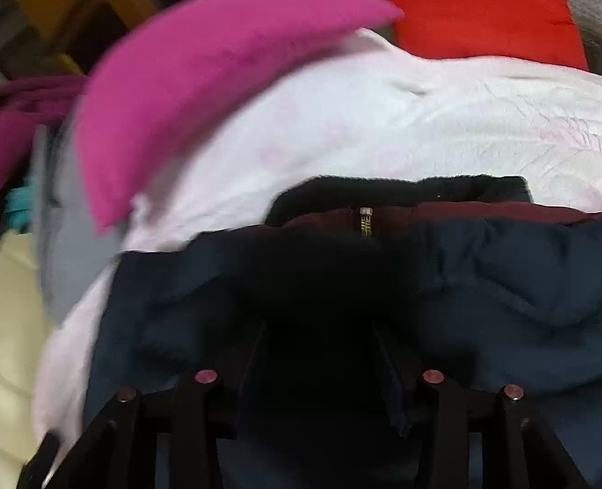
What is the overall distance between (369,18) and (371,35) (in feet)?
0.476

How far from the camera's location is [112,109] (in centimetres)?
20.5

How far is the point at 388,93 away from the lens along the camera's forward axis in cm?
26.0

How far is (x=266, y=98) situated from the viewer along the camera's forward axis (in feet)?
0.888

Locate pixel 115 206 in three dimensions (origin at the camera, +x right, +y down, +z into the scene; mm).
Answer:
(-184, -39, 232)

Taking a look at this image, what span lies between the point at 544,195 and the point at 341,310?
20.6cm

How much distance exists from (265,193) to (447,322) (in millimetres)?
237

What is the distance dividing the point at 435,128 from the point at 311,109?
12.7cm

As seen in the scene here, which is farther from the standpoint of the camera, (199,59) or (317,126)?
(317,126)

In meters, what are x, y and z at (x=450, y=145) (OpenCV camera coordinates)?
(0.136, -0.093, 0.220)

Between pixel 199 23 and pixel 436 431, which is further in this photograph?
pixel 199 23

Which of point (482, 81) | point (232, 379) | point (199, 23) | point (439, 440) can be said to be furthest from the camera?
point (482, 81)

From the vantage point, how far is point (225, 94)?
0.218 m

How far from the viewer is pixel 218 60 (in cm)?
19.2

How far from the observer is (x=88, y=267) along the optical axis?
34.4 cm

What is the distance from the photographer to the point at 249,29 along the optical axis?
0.186 metres

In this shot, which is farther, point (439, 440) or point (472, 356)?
point (472, 356)

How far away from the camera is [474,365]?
3.66 inches

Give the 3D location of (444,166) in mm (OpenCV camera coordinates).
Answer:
(124, -69, 215)

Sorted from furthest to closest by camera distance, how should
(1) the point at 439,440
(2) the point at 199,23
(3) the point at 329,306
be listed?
(2) the point at 199,23 > (3) the point at 329,306 > (1) the point at 439,440

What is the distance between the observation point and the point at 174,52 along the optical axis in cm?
19.2

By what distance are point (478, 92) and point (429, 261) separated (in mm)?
269

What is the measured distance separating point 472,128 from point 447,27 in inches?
9.52
